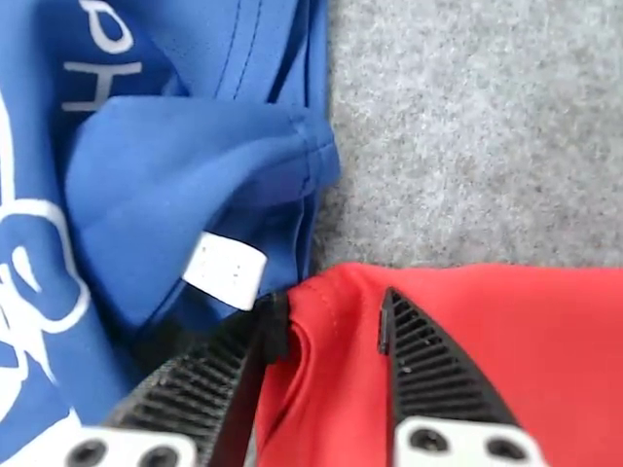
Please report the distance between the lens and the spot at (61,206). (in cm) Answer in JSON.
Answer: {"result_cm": 9.4}
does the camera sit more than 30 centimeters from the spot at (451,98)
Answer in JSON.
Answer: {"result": false}
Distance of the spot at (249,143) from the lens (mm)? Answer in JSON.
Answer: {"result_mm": 95}
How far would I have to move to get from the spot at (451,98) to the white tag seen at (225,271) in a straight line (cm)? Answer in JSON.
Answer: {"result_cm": 8.9}
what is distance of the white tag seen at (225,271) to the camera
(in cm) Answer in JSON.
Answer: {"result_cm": 9.2}
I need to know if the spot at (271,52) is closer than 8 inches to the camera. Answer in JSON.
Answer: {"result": true}
